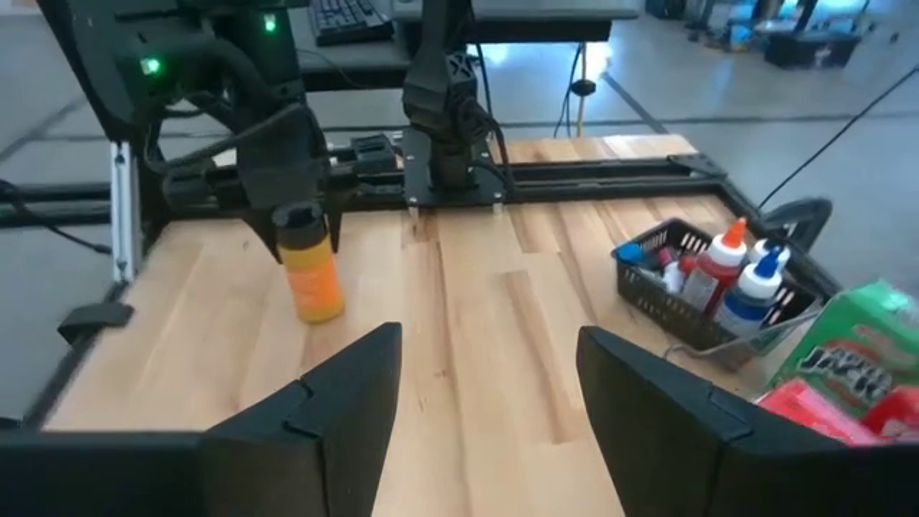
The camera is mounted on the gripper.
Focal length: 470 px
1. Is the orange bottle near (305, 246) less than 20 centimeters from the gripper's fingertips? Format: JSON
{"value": false}
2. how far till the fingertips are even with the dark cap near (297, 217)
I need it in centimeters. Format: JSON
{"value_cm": 28.2}
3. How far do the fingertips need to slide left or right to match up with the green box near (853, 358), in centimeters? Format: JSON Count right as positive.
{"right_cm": 26.7}
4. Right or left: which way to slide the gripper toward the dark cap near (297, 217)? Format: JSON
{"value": "left"}
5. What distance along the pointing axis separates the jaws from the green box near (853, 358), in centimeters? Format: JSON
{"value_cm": 18.3}
